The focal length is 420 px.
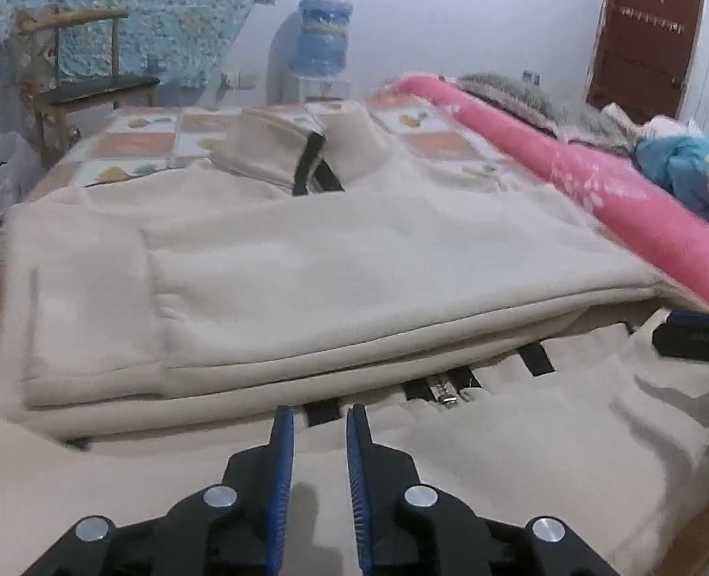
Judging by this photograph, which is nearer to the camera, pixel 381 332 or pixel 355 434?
pixel 355 434

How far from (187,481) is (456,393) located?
0.125 metres

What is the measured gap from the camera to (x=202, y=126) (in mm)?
500

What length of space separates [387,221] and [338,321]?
0.127m

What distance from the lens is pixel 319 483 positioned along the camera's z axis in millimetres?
141

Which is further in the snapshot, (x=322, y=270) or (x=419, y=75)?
(x=419, y=75)

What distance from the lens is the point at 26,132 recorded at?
1270 mm

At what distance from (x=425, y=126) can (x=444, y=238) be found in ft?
1.233

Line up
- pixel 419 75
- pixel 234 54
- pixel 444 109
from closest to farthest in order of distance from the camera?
pixel 444 109
pixel 419 75
pixel 234 54

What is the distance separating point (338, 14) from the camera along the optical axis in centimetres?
161.9

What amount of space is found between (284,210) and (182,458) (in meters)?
0.184

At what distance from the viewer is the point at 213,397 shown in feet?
0.505

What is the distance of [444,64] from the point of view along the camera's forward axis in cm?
210.8

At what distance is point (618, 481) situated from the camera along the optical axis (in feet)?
0.492

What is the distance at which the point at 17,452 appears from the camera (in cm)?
11.2

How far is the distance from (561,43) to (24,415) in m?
3.185

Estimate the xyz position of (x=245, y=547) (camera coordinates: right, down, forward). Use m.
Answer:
(-0.019, 0.046, 0.062)

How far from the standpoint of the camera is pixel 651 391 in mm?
205

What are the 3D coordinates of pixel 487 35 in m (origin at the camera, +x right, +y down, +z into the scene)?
(0.813, -1.510, 2.073)

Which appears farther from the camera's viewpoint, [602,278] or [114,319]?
[602,278]

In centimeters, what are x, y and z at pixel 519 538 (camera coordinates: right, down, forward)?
(3.3, 4.6, 6.4)

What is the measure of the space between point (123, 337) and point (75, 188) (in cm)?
18.6

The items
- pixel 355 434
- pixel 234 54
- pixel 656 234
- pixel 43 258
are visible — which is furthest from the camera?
pixel 234 54
